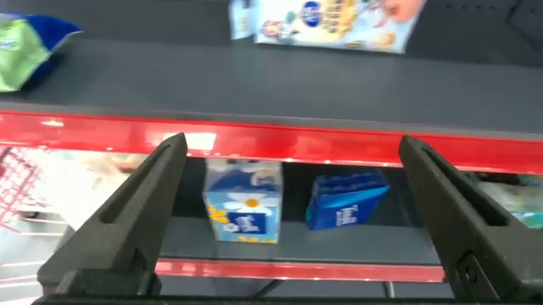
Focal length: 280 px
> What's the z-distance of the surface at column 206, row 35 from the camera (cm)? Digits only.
40.4
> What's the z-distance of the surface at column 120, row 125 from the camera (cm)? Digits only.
28.7
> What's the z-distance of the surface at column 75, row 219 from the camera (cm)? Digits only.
53.3
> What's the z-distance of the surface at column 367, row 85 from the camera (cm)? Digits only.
33.6
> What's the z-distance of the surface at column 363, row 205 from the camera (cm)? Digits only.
59.1
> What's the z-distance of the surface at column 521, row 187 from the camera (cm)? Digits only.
50.2
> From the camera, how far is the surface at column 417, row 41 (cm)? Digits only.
41.1
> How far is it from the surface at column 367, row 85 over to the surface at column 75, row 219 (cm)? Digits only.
57.0
